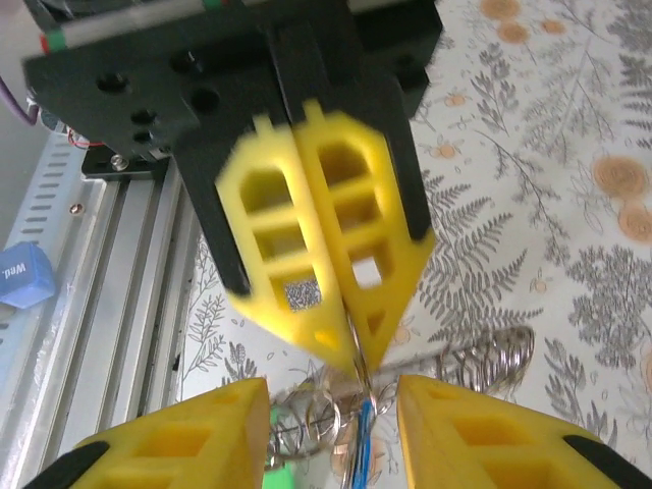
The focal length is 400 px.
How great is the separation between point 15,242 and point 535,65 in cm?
46.5

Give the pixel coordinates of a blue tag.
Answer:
(363,443)

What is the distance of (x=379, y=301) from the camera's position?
3.70 inches

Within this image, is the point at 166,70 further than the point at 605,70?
No

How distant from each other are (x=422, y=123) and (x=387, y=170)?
0.877 ft

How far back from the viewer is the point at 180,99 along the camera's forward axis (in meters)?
0.094

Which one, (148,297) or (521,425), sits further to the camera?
(148,297)

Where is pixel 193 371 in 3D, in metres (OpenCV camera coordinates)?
(-0.088, 0.082, 0.256)

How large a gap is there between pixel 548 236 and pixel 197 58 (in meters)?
0.270

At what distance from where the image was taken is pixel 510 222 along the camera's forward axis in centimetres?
28.8

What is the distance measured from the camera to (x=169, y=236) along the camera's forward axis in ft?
1.008

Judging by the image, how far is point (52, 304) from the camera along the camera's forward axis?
11.11 inches

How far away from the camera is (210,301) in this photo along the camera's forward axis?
0.909 ft

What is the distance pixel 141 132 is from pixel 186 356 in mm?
193

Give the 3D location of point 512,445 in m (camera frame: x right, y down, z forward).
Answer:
(0.032, 0.035, 0.067)

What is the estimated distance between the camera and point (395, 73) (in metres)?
0.122

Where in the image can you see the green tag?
(275,475)

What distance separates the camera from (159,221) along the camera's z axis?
0.311m
